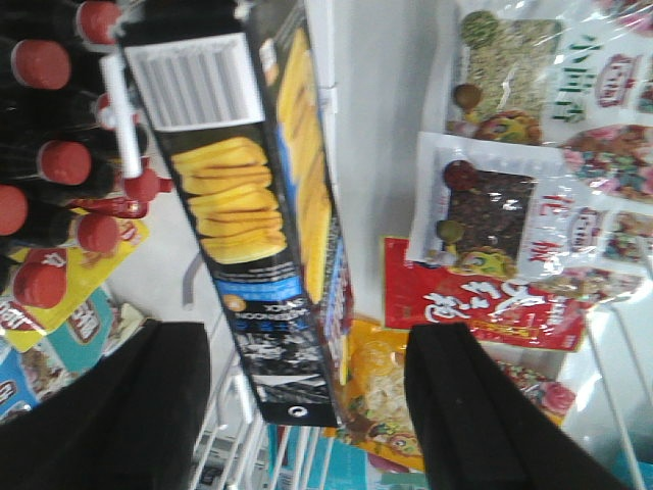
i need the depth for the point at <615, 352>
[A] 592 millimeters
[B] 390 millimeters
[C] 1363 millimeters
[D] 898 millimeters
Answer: [A] 592 millimeters
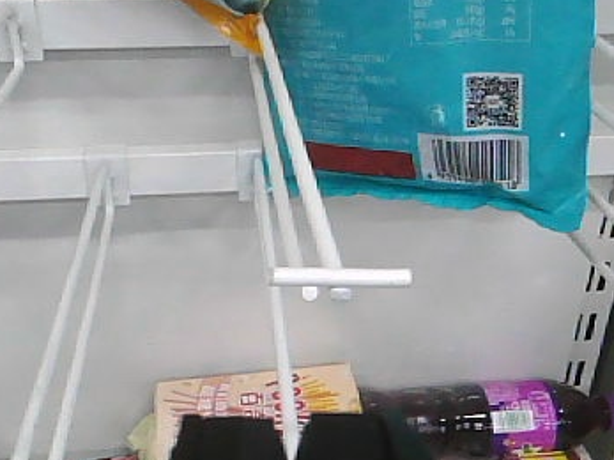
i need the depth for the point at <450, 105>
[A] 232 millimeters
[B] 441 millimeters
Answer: [B] 441 millimeters
